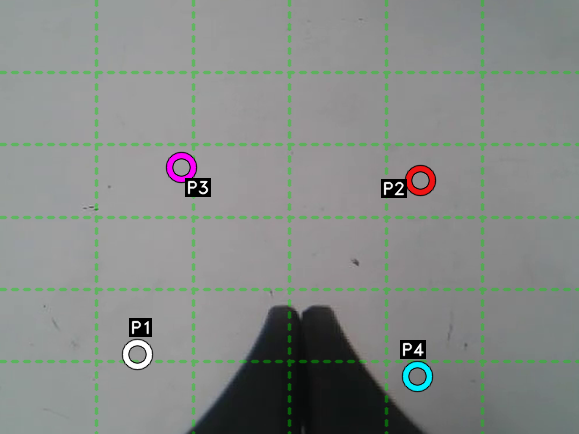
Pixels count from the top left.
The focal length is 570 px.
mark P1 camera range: 239 millimetres
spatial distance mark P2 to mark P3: 122 millimetres
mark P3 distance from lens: 298 millimetres
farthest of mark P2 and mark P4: Mark P2
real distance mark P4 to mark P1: 113 millimetres
